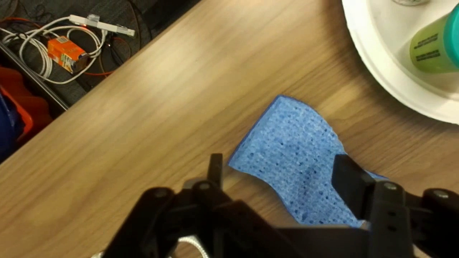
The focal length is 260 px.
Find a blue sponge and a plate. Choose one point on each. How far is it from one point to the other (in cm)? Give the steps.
Blue sponge: at (290, 145), depth ≈ 18.9 cm
Plate: at (384, 22), depth ≈ 19.5 cm
Difference in the image plane ≈ 11.6 cm
Depth difference = 19.5 − 18.9 = 0.6 cm
Total distance = √(difference in the image plane² + depth difference²) = √(11.6² + 0.6²) = 11.6 cm
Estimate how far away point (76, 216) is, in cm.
22.0
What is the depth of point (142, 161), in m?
0.213
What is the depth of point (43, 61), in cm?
119.2
